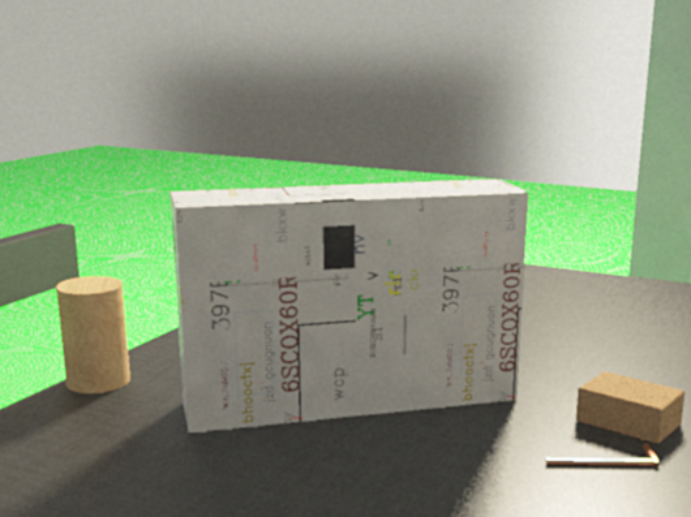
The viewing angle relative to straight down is 76 deg.
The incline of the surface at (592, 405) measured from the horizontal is 90 deg.
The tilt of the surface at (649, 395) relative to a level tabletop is 0 deg.
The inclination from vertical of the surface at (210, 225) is 0 deg.
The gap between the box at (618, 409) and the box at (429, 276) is 5.4 cm.
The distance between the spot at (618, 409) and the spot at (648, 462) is 5.7 cm.
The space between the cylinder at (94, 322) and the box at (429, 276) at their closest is 6.3 cm.
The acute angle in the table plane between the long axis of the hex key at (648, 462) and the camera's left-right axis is 3 deg.
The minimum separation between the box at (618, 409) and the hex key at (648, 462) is 1.1 cm.
